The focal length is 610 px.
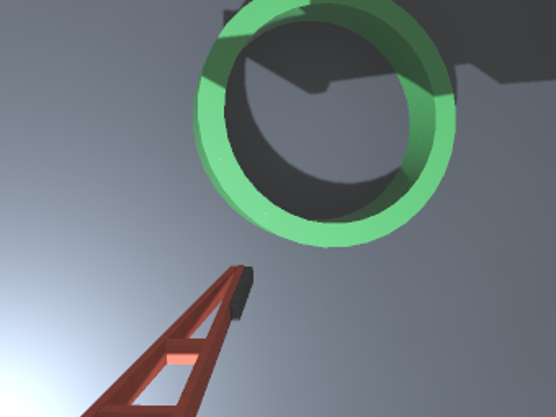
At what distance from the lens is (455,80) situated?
0.793 ft

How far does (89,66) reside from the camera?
0.215m

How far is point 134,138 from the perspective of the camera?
0.219 m

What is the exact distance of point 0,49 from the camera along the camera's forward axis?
21.0cm

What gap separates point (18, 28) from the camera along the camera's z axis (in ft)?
0.692

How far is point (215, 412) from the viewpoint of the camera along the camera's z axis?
0.228m
